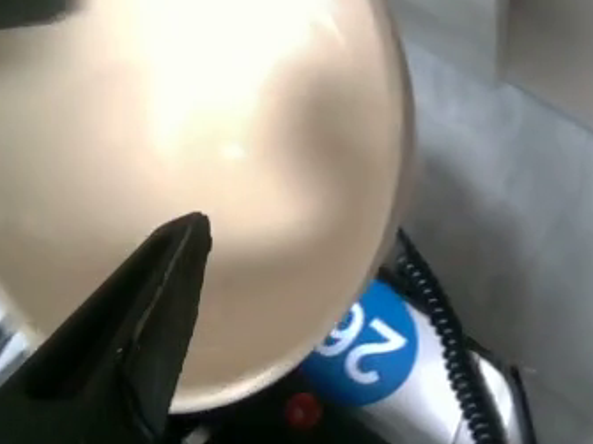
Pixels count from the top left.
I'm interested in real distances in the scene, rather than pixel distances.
distance from pixel (565, 30) to pixel (331, 393) is roughly 16in
Looking through the camera, pixel (331, 393) is about 18in away.
The range from the camera to pixel (521, 225) is 25in.
From the viewpoint of this photo, pixel (572, 340) is 24in away.
Compared with pixel (565, 30), pixel (422, 239) is farther from the lens by 6in.
